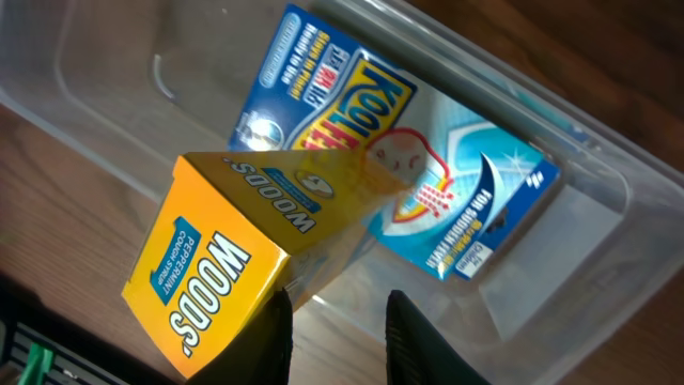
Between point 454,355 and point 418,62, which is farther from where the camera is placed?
point 418,62

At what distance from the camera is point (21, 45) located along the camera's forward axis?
0.590 ft

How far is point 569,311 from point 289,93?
0.626 feet

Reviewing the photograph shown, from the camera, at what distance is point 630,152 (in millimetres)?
133

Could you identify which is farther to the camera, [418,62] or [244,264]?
[418,62]

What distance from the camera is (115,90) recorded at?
0.267 metres

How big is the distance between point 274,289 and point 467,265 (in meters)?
0.190

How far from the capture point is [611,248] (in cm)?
16.4

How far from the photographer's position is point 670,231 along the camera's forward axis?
0.465ft

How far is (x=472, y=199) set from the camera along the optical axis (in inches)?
8.28

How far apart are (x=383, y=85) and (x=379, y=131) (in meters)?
0.027

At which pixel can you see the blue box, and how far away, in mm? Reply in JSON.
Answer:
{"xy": [449, 203], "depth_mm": 215}

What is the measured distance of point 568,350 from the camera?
0.524 feet

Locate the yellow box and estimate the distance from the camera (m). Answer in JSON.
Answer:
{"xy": [215, 258], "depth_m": 0.094}

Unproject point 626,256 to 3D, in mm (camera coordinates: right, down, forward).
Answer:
(131, 30, 156)

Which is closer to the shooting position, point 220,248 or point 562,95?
point 220,248

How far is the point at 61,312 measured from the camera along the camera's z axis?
341mm

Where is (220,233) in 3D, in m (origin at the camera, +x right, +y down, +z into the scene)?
(-0.032, 0.011, 0.093)

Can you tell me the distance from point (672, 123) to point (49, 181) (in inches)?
18.42
